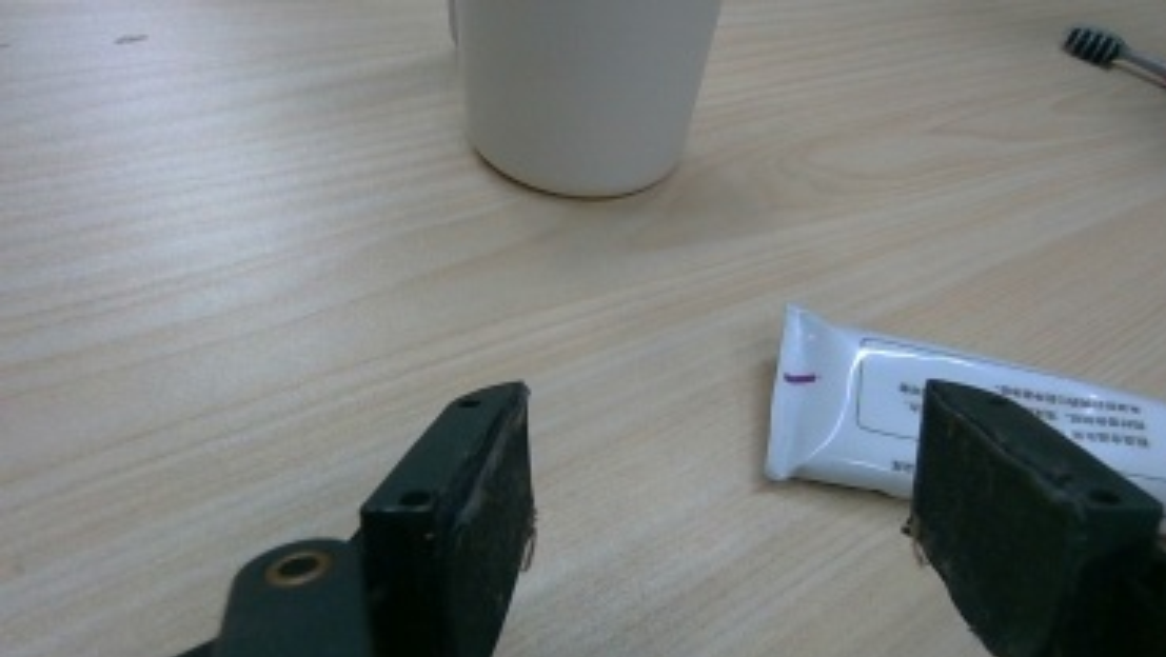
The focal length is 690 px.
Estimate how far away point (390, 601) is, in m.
0.068
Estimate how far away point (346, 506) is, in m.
0.128
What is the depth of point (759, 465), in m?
0.152
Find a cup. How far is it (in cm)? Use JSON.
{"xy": [579, 67], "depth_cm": 17.1}
